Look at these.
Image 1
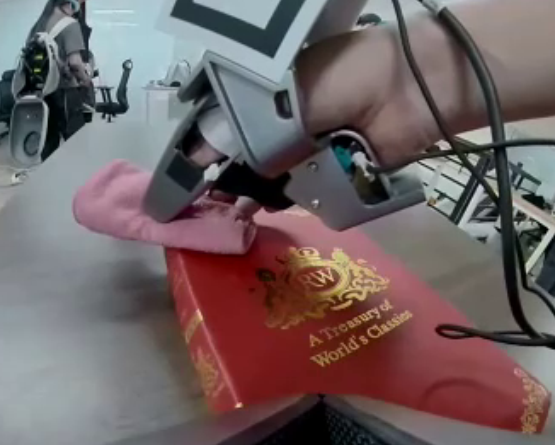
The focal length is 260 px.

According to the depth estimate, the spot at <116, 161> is 20 cm from the camera.
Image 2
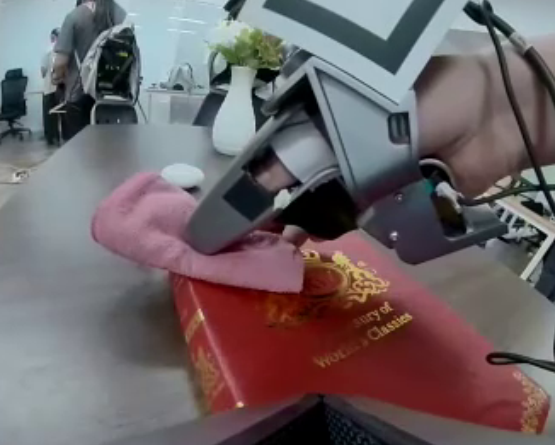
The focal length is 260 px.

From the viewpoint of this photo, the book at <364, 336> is 14 cm away.
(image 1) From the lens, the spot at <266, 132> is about 11 cm away.
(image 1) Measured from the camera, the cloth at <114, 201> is 18 cm away.
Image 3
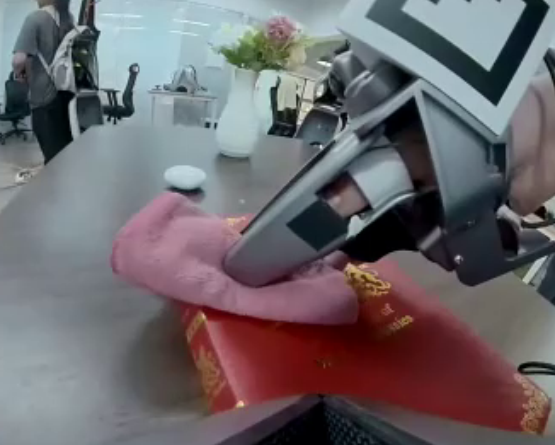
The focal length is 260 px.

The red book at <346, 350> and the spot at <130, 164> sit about 52 cm from each other.
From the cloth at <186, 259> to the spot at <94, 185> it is 34 cm.
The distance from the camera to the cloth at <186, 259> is 15 cm.
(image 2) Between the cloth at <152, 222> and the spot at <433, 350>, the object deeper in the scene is the cloth at <152, 222>.
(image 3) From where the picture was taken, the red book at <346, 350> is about 13 cm away.
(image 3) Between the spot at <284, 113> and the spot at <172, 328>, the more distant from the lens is the spot at <284, 113>.
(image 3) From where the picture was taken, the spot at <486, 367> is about 11 cm away.
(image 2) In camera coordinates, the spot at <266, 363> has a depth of 11 cm.
